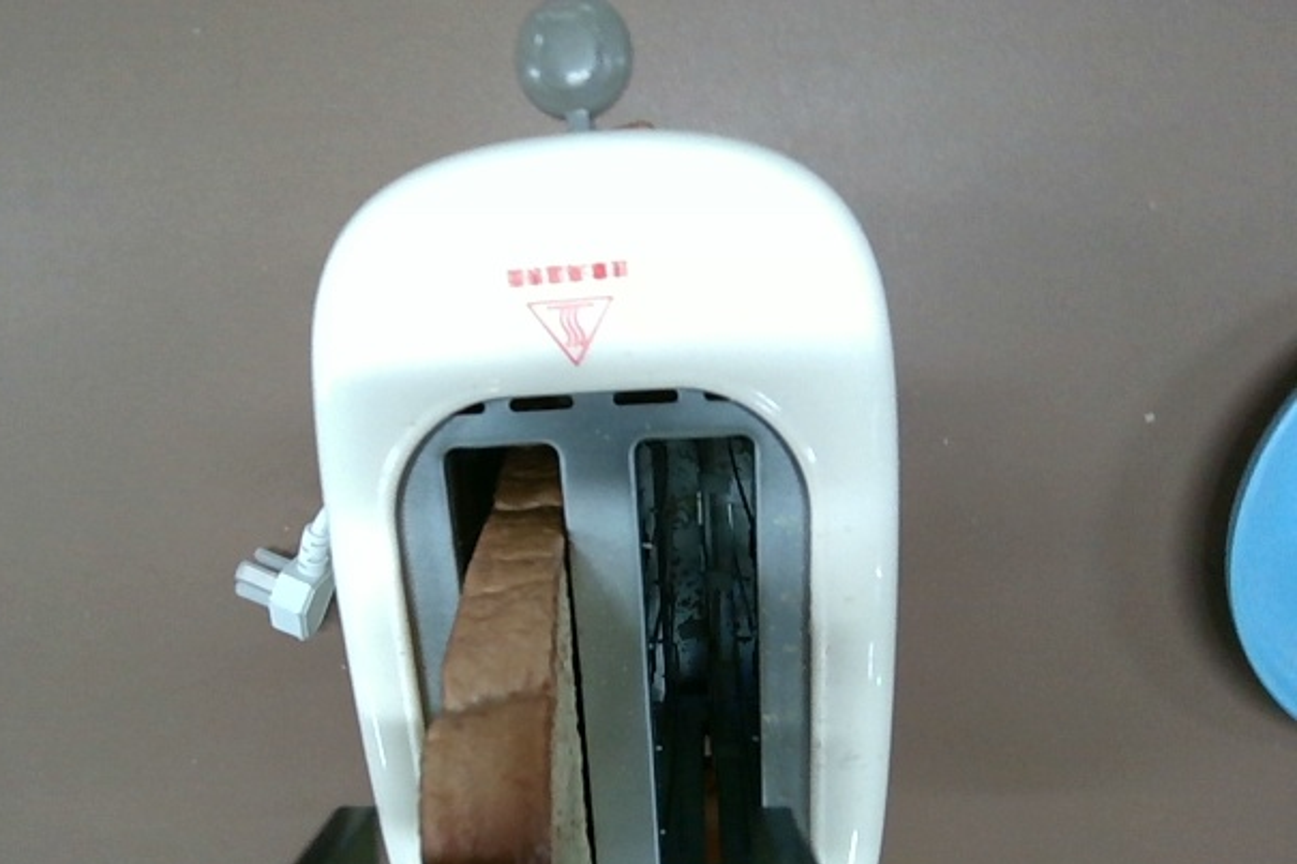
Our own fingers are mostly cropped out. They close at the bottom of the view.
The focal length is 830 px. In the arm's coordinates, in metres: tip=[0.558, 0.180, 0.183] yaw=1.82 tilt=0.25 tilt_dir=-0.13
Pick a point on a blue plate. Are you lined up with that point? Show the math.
Blue plate: pixel (1261, 562)
Going straight down, the gripper lands at: (565, 837)
Error right in the picture ≈ 0.243 m
Error up in the picture ≈ -0.008 m, after correcting for the viewing angle (in raw pixels, the point is above the landing spot)
Picture right, in the arm's axes = (cos(yaw), sin(yaw)) = (cos(1.82), sin(1.82)) = (-0.247, 0.969)
Picture up, in the arm's axes = (-sin(yaw), cos(yaw)) = (-0.969, -0.247)
Move = error right · picture right + error up · picture up = 0.243 · (-0.247, 0.969) + (-0.008) · (-0.969, -0.247) = (-0.052, 0.237) m
Goal = tip + move = (0.558, 0.180) + (-0.052, 0.237) = (0.506, 0.417) m
Distance to move = √((-0.052)² + 0.237²) = 0.243 m
Lined up (within 0.02 m)? 0.243 ≥ 0.02, so no
